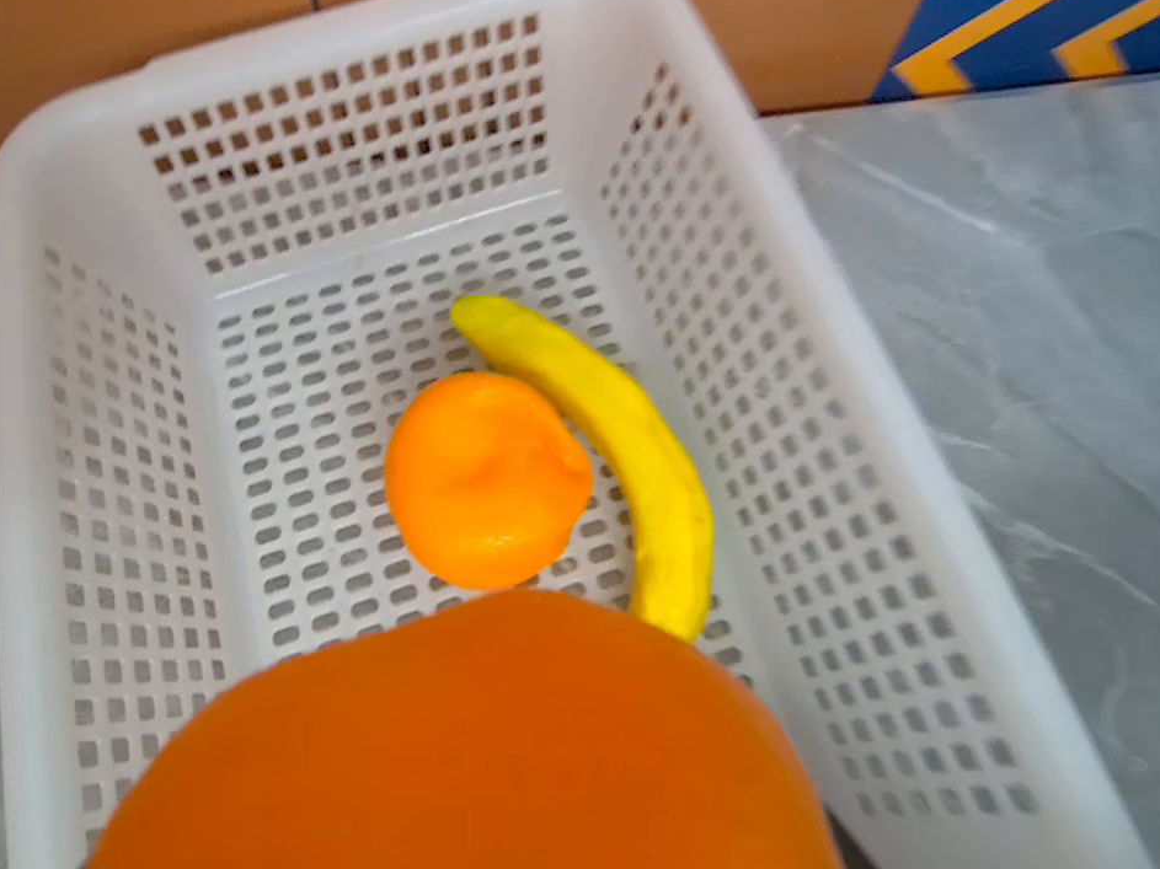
Question: What's the grasp width for the orange at [487, 463]?
Answer: I'd estimate 0.070 metres.

Question: Estimate the camera's range to the orange at [487, 463].
Answer: 0.291 metres.

